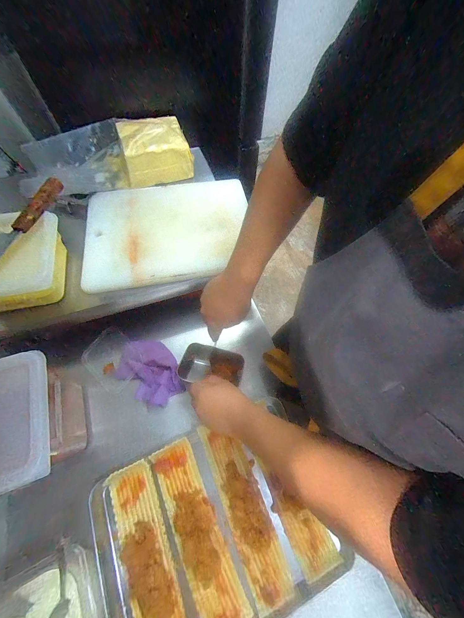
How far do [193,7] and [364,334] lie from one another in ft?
1.822

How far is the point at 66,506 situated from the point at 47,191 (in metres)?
0.590

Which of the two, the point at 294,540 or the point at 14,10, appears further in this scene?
the point at 294,540

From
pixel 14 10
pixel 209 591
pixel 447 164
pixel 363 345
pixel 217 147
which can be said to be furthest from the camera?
pixel 217 147

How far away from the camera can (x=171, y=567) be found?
1.386ft

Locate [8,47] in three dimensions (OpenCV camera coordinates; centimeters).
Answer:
(-42.1, -49.1, 44.9)

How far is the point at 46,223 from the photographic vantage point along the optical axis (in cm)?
46.7

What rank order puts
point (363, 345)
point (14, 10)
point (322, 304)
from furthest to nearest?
point (14, 10), point (322, 304), point (363, 345)

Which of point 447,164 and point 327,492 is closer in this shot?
point 447,164

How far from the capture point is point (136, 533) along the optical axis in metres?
0.434

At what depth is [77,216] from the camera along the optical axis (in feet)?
1.910

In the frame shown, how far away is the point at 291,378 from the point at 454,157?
405 millimetres

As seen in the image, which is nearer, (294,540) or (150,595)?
(150,595)

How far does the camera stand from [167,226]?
0.579 m

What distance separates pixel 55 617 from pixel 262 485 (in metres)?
0.358

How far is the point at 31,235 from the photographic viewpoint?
1.452 feet

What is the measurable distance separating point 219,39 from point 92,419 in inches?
32.80

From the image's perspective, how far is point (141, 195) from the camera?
62.0 cm

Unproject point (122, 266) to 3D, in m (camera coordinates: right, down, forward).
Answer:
(-0.234, -0.092, 0.515)

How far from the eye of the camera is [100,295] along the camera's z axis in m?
0.504

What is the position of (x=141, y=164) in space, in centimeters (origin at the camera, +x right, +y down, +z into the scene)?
(-22.5, -36.0, 59.6)

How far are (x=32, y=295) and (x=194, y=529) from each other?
0.502 meters

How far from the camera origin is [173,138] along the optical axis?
0.606m
